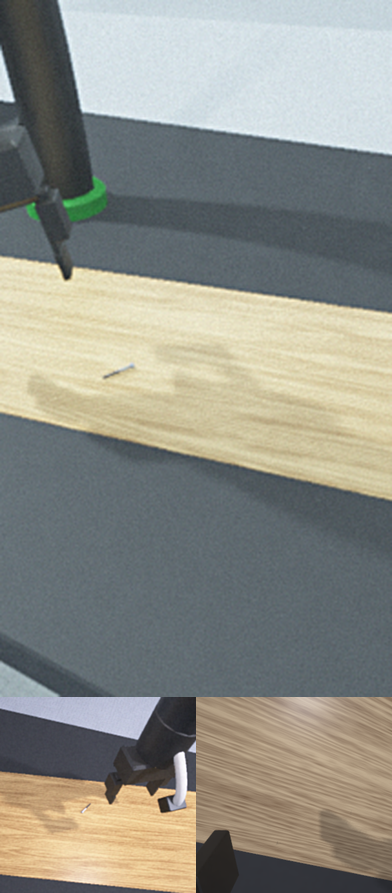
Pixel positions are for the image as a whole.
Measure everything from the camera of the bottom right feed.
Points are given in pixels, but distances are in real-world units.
line length pixel (248, 873) to pixel (297, 829):
52 millimeters.
estimated 3D distance, pixel (224, 816) to pixel (355, 787):
88 millimeters.
farther item, pixel (334, 699) vs pixel (355, 787):
Pixel (355, 787).
more remote of pixel (326, 782) and pixel (248, 873):
Pixel (248, 873).
range pixel (334, 699) to pixel (269, 884):
147 millimeters.
